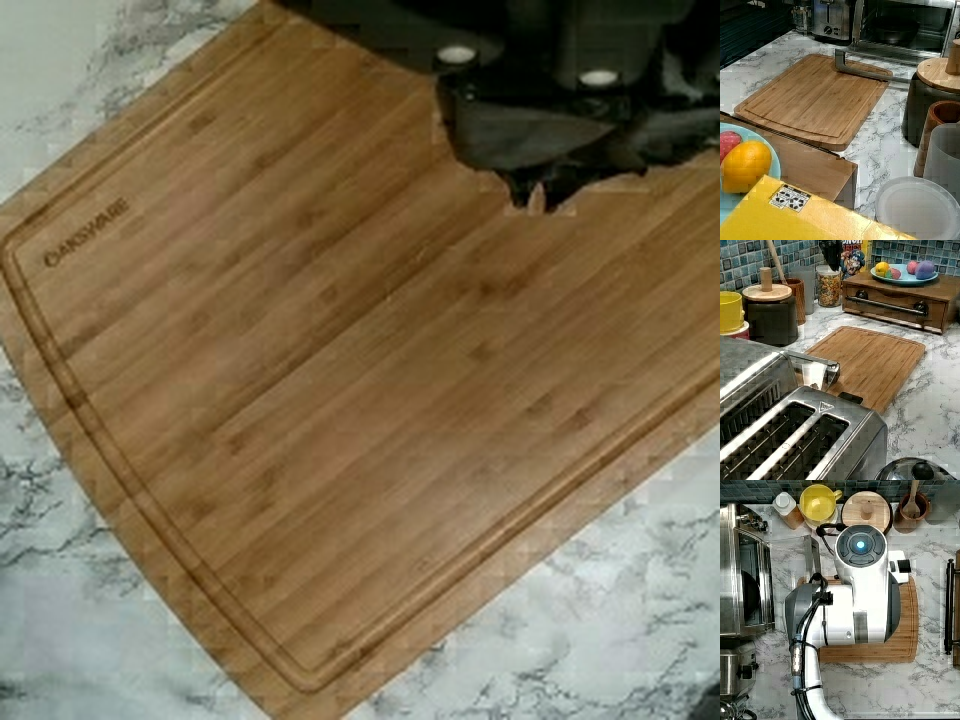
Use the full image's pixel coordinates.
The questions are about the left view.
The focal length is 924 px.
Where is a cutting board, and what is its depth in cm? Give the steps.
Pixel: (382, 406)
Edge pixels: (205, 52), (579, 530)
Size in the image = √((579 − 205)² + (530 − 52)²) = 607 px
Physical size ≈ 29.7 cm
Depth = focal length × physical size / size in the image = 924 × 29.7 / 607 = 45.2 cm
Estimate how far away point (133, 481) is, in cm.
43.7
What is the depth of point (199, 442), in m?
0.435
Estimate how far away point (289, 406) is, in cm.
43.1
